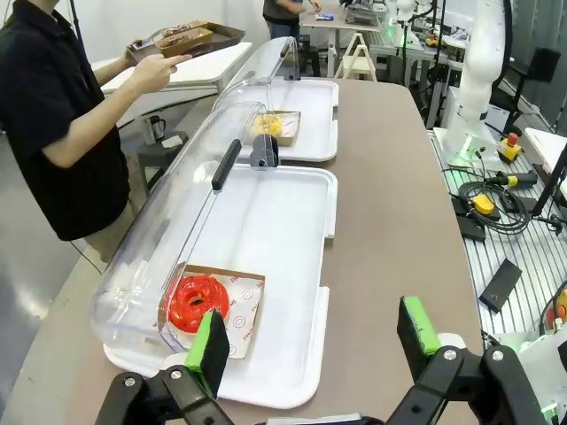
> How far is the red donut at [197, 303] from where the picture was taken?
About 420 mm
> Between the surface at [481, 126] and the surface at [238, 315], what's closest to the camera?
The surface at [238, 315]
> Tell me whether the surface at [59, 201] is closer to the camera than the surface at [311, 81]. Answer yes or no.
Yes
> How much distance separates the camera from the surface at [514, 210]?
About 768 mm
> Answer this for the image: the surface at [312, 68] closer to the camera than the surface at [174, 193]? Answer yes or no.
No
> Distance, the red donut at [197, 303] to the surface at [174, 193]?
About 153 mm
> Checking: how far is the surface at [481, 126] from the surface at [514, 210]?
About 292 mm
> How far is the surface at [311, 81] located from the surface at [59, 201]?
About 821 mm
